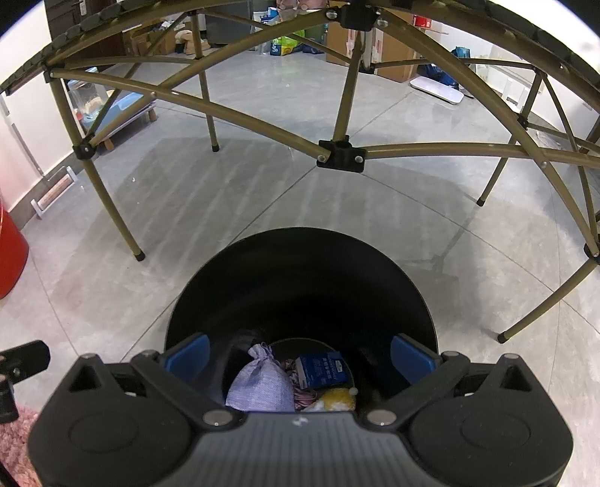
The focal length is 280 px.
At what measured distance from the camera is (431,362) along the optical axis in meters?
0.09

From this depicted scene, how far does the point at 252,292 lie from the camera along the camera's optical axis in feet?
1.00

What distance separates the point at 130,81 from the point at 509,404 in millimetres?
376

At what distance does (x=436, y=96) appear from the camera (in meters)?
1.16

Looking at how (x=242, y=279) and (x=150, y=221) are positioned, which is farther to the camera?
(x=150, y=221)

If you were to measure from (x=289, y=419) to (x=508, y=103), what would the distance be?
2.10 m

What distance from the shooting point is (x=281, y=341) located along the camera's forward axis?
0.47 meters

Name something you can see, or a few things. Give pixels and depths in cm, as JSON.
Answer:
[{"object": "lavender pouch", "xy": [260, 381], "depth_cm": 36.7}]

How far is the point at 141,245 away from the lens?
583 mm

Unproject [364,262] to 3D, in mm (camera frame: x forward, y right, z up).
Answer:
(261, 59, 8)

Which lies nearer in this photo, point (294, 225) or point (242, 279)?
point (242, 279)

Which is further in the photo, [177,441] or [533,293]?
[533,293]

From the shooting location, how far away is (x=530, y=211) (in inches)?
27.85

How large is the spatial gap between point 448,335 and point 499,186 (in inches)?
25.34

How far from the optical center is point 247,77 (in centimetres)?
118.6

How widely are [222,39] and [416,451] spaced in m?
2.60

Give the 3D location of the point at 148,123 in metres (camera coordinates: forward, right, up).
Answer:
(0.925, -0.649, 0.624)

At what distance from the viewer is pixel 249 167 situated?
0.73 metres
